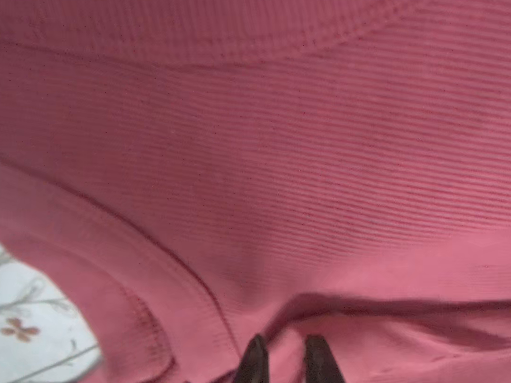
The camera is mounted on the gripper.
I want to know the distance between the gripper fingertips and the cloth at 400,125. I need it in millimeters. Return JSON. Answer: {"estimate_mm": 70}
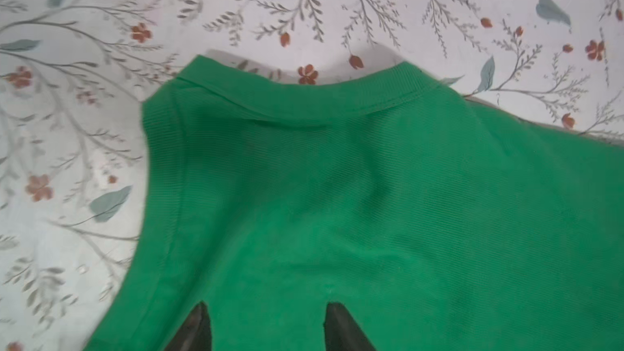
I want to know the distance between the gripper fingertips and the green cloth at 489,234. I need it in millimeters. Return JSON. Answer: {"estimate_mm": 191}
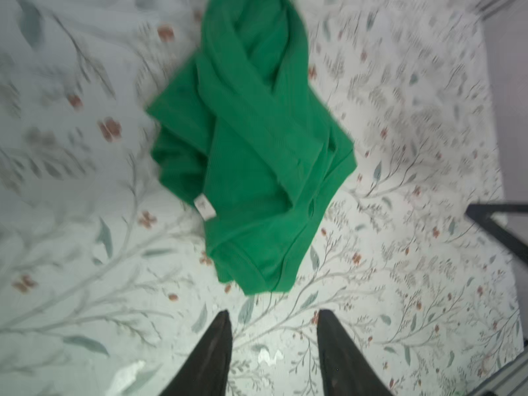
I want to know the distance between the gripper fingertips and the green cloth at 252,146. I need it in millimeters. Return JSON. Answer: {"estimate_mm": 141}
